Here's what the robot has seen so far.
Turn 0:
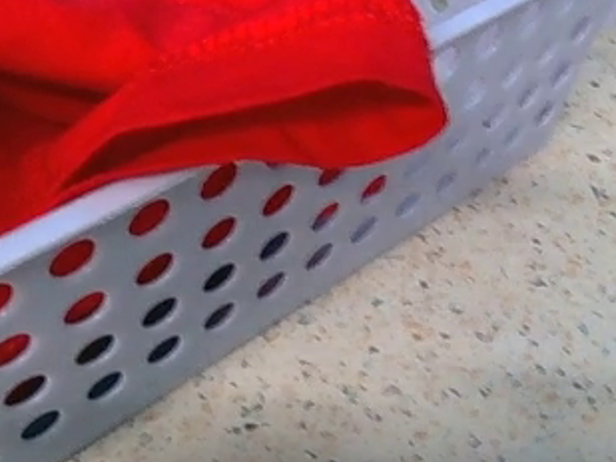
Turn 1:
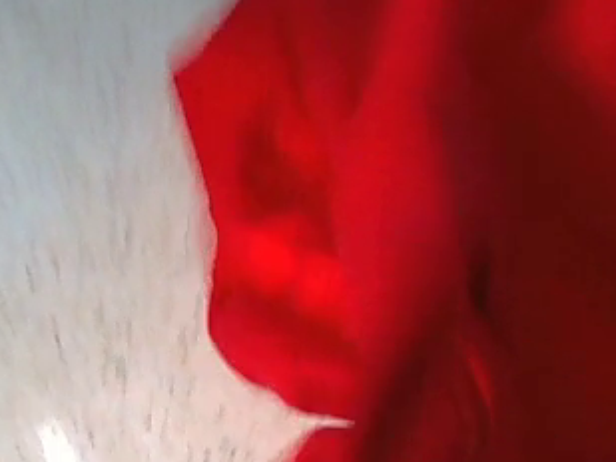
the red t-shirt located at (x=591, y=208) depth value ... 0.24 metres.
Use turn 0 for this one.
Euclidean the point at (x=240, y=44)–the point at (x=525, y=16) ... 0.07 metres.
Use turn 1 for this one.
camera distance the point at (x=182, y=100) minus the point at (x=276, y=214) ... 0.04 metres.
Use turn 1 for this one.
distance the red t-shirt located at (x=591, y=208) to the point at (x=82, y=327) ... 0.18 metres.
